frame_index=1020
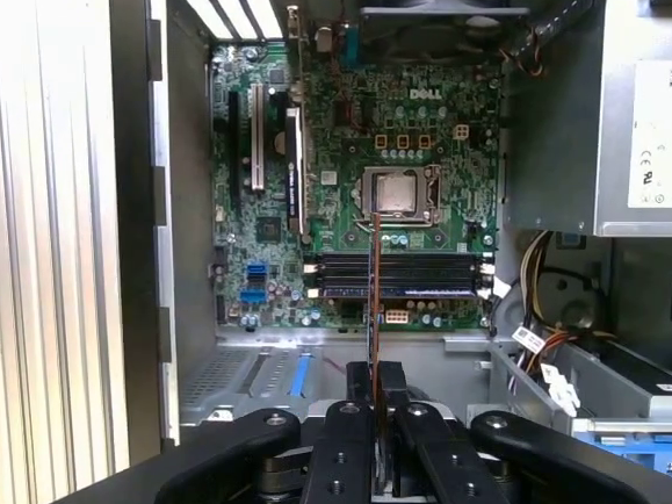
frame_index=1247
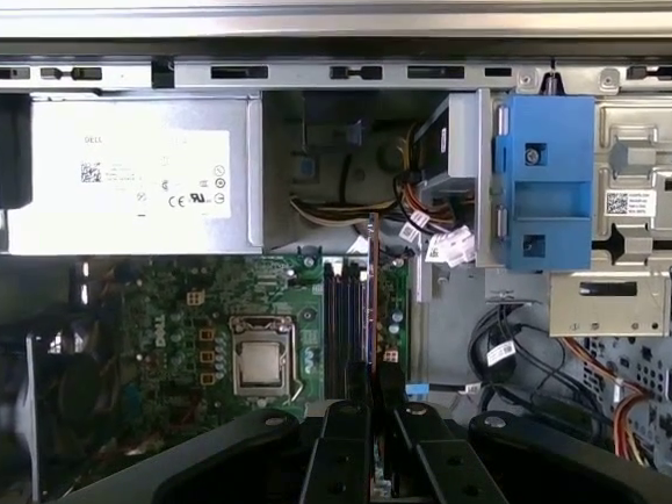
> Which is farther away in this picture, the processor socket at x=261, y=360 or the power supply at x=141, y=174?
the processor socket
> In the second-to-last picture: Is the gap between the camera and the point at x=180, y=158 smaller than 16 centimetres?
no
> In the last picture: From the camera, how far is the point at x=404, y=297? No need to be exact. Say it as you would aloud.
thirty-seven centimetres
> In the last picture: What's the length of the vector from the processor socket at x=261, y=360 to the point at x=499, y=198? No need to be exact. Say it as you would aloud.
twenty-three centimetres
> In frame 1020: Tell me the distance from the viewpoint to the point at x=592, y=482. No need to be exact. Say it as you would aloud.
nine centimetres
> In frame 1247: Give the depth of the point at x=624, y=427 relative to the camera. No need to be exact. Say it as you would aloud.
twenty-six centimetres
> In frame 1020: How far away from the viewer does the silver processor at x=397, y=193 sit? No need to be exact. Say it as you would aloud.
thirty-nine centimetres
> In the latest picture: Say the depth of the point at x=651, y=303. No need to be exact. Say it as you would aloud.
twenty-three centimetres
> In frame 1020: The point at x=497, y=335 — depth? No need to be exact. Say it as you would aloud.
forty-one centimetres
